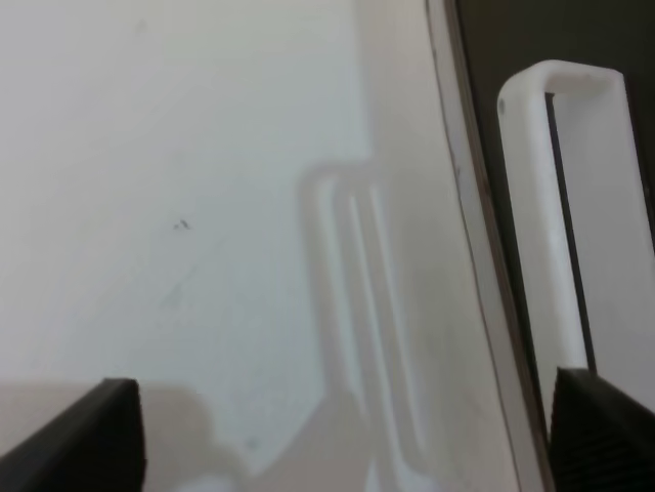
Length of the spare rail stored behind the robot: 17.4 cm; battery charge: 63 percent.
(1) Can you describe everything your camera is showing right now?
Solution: A smooth, pale, slightly glossy surface with a few small marks fills most of the view, and a reflection or shadow of a looped shape shows on it. To the right, past a narrow edge, a white looped piece stands against a dark background. Black gripper fingertips poke in at the two bottom corners.
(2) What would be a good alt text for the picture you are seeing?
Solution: A close view of a white loop-shaped piece beside a glossy pale surface, with black gripper tips below.
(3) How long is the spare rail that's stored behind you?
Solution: 17.4 cm
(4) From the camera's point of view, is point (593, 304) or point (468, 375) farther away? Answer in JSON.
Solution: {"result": "point (468, 375)"}
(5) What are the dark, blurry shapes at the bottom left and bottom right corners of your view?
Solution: They look like the tips of my own gripper fingers.
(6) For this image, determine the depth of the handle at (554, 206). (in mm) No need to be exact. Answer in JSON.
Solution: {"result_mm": 128}
